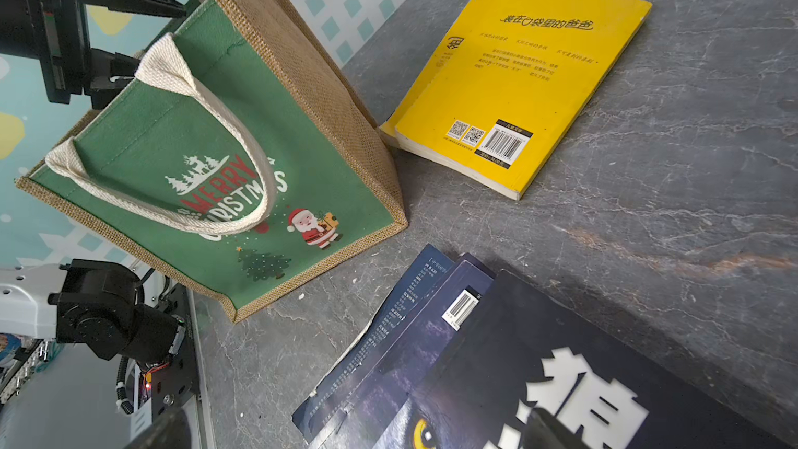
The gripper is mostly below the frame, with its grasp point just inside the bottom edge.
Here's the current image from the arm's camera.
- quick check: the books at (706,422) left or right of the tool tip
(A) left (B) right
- B
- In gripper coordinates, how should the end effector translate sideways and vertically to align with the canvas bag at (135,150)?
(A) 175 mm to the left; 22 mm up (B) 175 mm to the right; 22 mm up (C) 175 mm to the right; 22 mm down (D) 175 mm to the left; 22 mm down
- A
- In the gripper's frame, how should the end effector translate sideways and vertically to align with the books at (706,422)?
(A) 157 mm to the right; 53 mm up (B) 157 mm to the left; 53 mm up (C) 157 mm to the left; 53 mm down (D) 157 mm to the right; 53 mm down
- D
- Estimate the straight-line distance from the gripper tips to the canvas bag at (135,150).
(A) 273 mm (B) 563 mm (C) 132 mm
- A
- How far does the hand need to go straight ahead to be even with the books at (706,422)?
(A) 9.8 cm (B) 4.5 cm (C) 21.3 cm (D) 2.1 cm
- B
